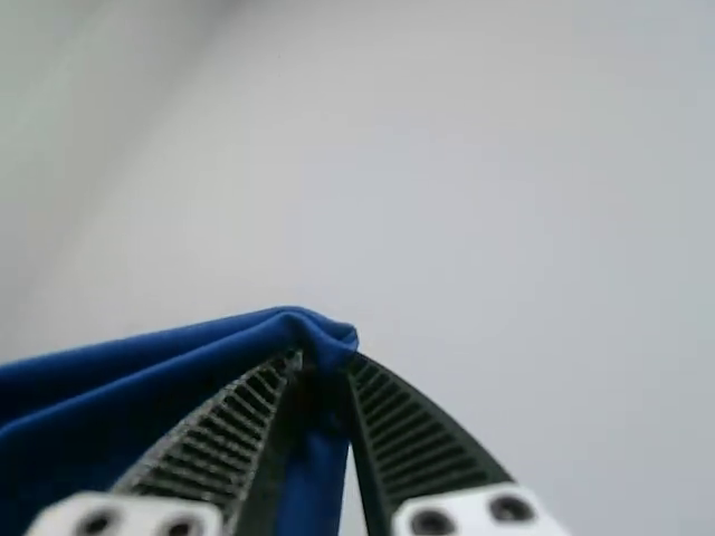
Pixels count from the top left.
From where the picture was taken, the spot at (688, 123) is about 39.5 cm away.
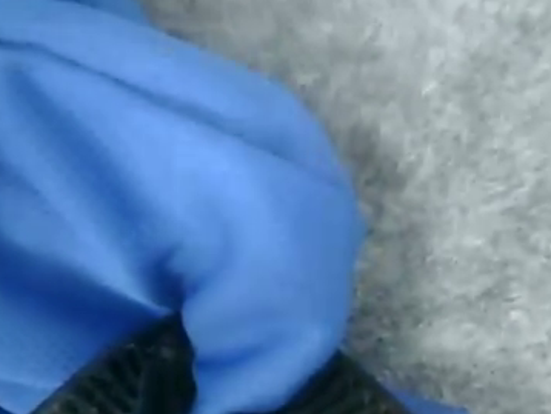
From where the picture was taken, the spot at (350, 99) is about 10.0 cm away.
